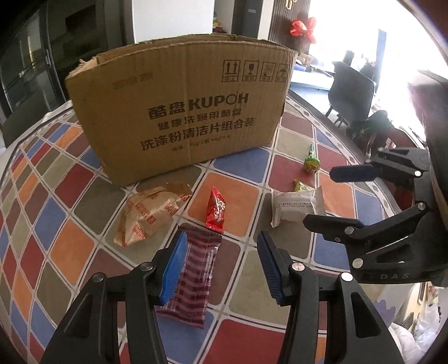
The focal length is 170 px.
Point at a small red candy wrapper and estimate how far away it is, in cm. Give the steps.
Location: (217, 203)
Opposite edges: (214, 230), (217, 190)
Span in the image = sqrt((217 - 214)^2 + (230 - 190)^2) = 40 px
Actual span ≈ 4.2 cm
Depth = focal length * actual span / span in the image = 170 * 4.2 / 40 = 17.9 cm
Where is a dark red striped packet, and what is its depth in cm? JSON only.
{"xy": [187, 306], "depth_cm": 12.3}
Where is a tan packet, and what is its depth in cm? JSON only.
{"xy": [150, 209], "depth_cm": 13.5}
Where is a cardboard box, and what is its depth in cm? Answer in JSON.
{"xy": [157, 106], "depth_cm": 13.0}
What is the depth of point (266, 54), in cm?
12.2
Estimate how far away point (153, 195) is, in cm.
14.5
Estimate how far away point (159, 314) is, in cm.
11.8
